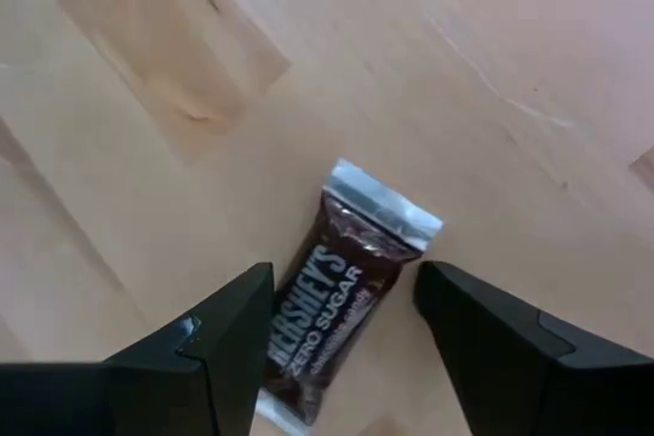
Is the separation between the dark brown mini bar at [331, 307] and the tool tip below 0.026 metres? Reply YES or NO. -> YES
